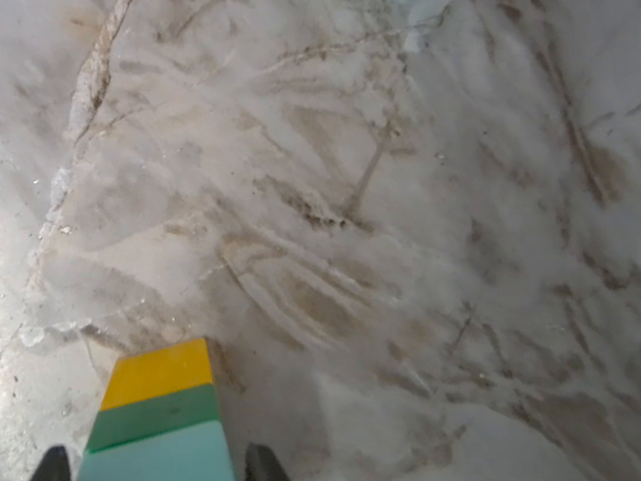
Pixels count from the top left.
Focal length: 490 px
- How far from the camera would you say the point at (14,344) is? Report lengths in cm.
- Looks like 14.6 cm.
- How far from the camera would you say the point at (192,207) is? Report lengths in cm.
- Looks like 15.9 cm.
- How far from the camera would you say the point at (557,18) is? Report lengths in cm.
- Looks like 18.7 cm.
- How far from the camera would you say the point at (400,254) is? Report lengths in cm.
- Looks like 18.0 cm.
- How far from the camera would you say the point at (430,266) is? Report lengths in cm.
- Looks like 18.3 cm.
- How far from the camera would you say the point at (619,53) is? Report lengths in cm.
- Looks like 19.3 cm.
